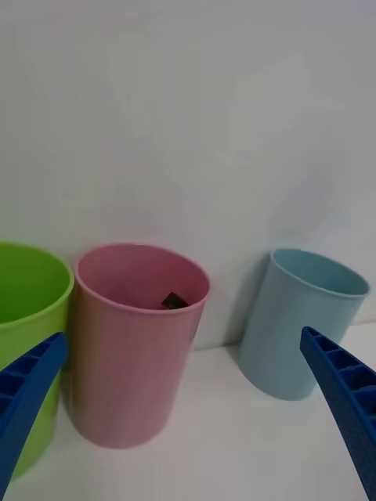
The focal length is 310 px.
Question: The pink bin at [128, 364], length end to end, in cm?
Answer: 26.4 cm or so.

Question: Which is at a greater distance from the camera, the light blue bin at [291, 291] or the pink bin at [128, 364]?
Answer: I think the light blue bin.

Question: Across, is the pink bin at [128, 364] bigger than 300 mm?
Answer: Nope

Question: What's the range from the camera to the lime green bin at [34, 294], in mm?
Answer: The depth is 382 mm.

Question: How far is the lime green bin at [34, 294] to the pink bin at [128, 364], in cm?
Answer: Best guess: 15.3 cm.

